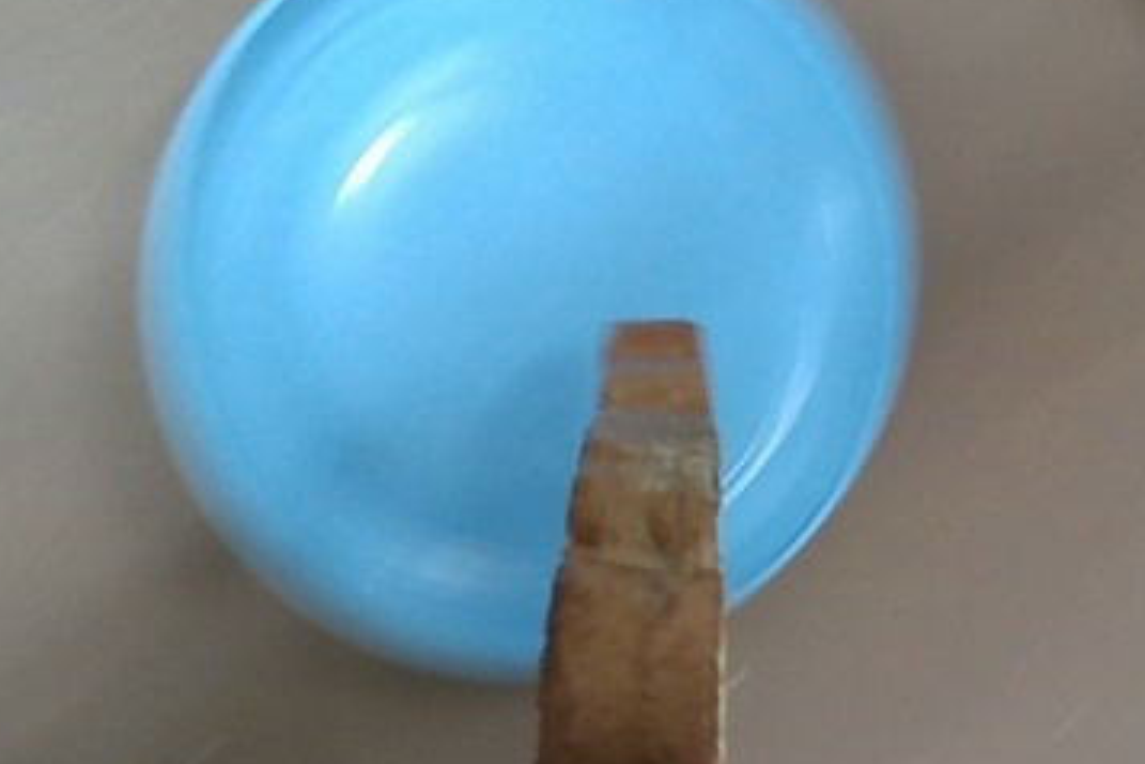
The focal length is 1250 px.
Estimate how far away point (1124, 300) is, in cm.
42.0
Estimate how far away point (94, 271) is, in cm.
31.1
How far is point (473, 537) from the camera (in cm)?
33.9
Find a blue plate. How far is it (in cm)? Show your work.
Position in the image: (537, 113)
Edges: (157, 401), (894, 137)
Apparent span = √((894 - 157)² + (401 - 137)²) = 783 px
Physical span ≈ 21.7 cm
Distance = focal length · physical span / apparent span = 1250 · 21.7 / 783 = 34.6 cm
